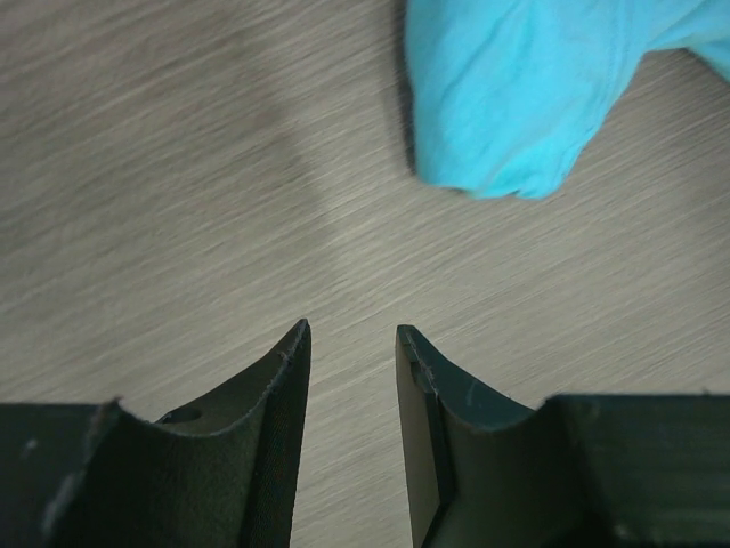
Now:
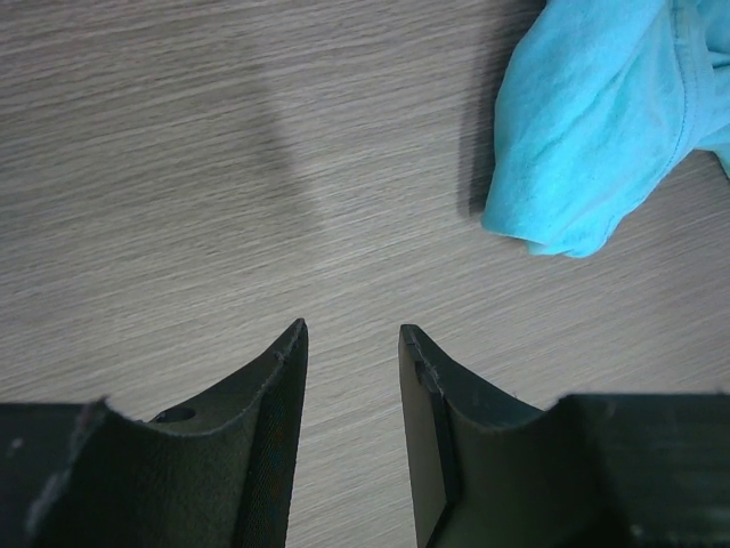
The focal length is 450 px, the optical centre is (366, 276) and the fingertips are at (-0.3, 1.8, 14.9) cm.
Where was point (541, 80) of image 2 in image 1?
[431, 22]
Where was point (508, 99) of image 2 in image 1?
[409, 48]
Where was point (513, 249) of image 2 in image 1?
[462, 194]
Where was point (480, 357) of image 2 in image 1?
[461, 307]
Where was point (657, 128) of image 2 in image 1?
[584, 50]
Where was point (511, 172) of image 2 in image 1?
[424, 120]
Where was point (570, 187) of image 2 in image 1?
[486, 128]
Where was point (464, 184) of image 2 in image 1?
[398, 135]
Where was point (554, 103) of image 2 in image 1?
[445, 44]
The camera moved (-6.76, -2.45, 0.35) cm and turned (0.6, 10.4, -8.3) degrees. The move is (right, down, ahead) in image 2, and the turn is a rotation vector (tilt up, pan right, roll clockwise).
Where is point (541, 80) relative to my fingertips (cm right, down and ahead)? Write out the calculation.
Match in image 1: (431, 22)
Lens distortion: small
Without the rotation = (431, 22) rotated by (-0.6, -10.4, 8.3) degrees = (384, 38)
Disparity in x = 384 - 541 = -157 px
Pixels from centre = 384 - 366 = 18 px
Depth = (focal length · move right - pixels from centre · move ahead) / disparity = (450 · (-6.76) - 18 · 0.35) / (-157) = (-3042 - 6.3) / (-157) = -3048.3 / (-157) = 19.4 cm
Right of the camera ≈ 7.6 cm
Down from the camera ≈ -8.6 cm
Offset = (right, down, depth) - fingertips = (7.6, -8.6, 19.4) - (-0.3, 1.8, 14.9) = (7.9, -10.4, 4.5) cm
Is that point where the fingertips would close? no
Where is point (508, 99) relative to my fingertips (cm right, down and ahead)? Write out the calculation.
Match in image 1: (409, 48)
Lens distortion: small
Without the rotation = (409, 48) rotated by (-0.6, -10.4, 8.3) degrees = (359, 58)
Disparity in x = 359 - 508 = -149 px
Pixels from centre = 359 - 366 = -7 px
Depth = (focal length · move right - pixels from centre · move ahead) / disparity = (450 · (-6.76) - (-7) · 0.35) / (-149) = (-3042 - (-2.45)) / (-149) = -3039.55 / (-149) = 20.4 cm
Right of the camera = (x - centre x) · depth / focal length = (508 - 366) · 20.4 / 450 = 6.4 cm
Down from the camera = (y - centre y) · depth / focal length = (99 - 276) · 20.4 / 450 = -8.0 cm
Offset = (right, down, depth) - fingertips = (6.4, -8.0, 20.4) - (-0.3, 1.8, 14.9) = (6.7, -9.8, 5.5) cm
Is that point where the fingertips would close? no
